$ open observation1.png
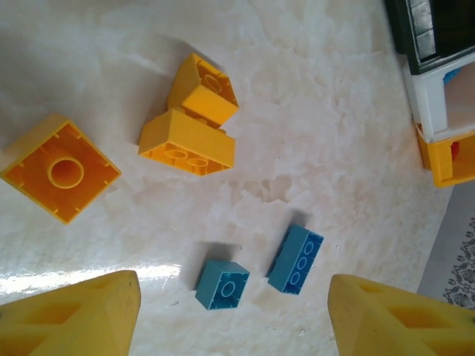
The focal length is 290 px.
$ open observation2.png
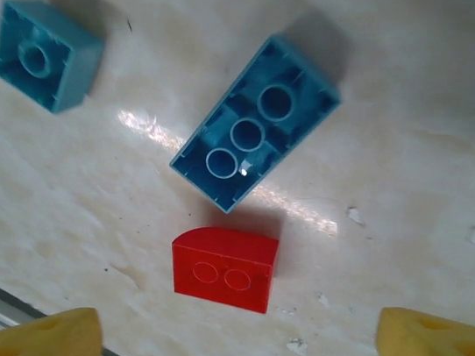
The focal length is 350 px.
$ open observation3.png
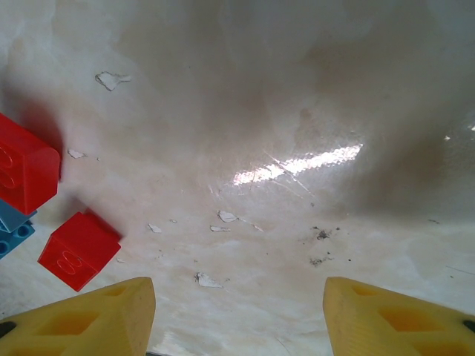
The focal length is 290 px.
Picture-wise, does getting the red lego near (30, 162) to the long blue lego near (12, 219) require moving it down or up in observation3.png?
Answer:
Down.
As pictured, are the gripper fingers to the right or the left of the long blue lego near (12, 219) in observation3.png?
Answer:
Right.
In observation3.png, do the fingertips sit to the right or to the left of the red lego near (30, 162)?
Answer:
Right.
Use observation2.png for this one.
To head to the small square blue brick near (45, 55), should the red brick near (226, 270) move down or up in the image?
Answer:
Up.
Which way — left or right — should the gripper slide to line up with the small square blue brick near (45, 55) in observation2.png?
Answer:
Left.
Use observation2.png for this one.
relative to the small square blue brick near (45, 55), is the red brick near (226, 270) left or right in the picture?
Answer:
Right.
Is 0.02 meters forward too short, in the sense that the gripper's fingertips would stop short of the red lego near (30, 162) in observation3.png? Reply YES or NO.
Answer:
YES.
